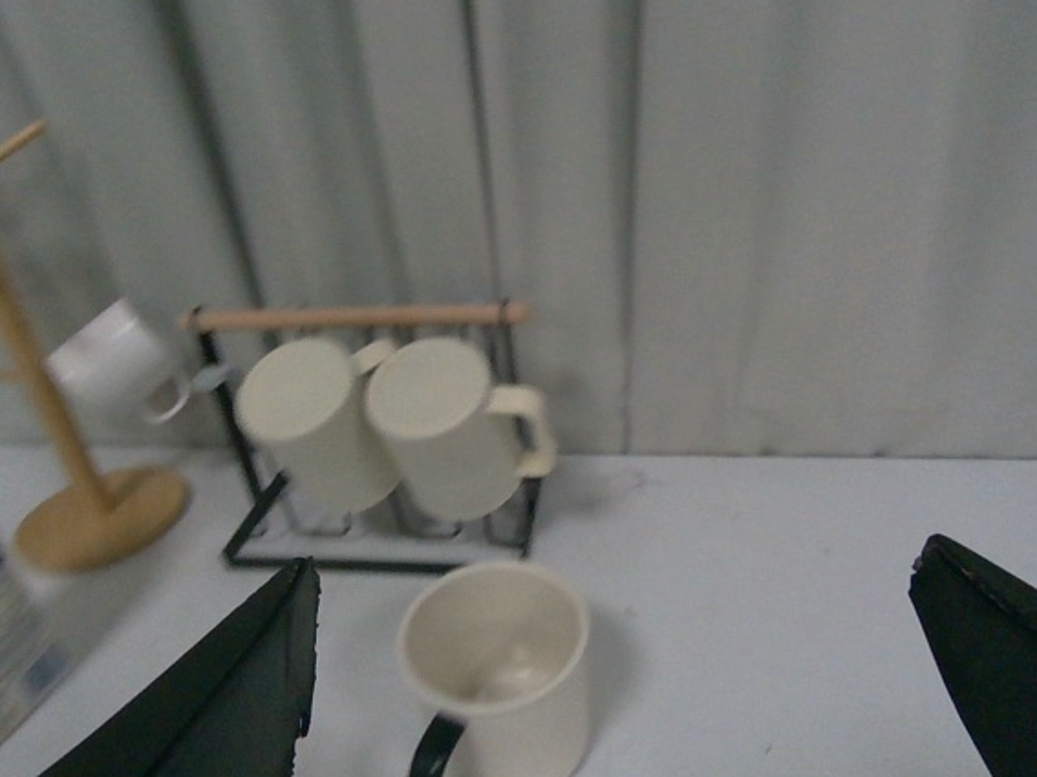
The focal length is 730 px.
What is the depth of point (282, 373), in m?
0.440
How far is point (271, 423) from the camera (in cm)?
42.4
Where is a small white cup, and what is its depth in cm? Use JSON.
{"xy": [297, 406], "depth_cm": 42.5}
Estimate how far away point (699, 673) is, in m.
0.428
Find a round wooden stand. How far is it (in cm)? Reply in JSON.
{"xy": [64, 536], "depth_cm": 57.0}
